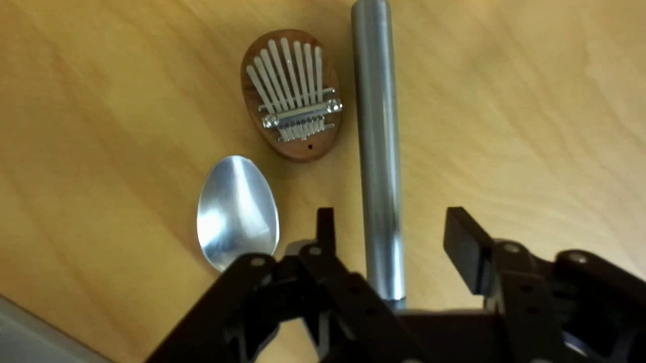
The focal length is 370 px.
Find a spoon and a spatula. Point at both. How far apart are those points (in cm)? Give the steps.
Spoon: at (236, 211), depth: about 19.1 cm
Spatula: at (379, 141), depth: about 18.0 cm
Gap across the image: about 8.0 cm
Depth gap = 19.1 - 18.0 = 1.1 cm
Distance = sqrt(gap across the image^2 + depth gap^2) = sqrt(8.0^2 + 1.1^2) = 8.1 cm
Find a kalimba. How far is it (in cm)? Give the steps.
Position in the image: (292, 96)
Edges: (277, 30), (308, 161)
Span in pixels = sqrt((308 - 277)^2 + (161 - 30)^2) = 135 px
Actual span: about 7.1 cm
Distance from the camera = focal length * actual span / span in pixels = 370 * 7.1 / 135 = 19.5 cm
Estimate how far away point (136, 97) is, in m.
0.201
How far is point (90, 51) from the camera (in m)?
0.200
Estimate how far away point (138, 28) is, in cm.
20.4
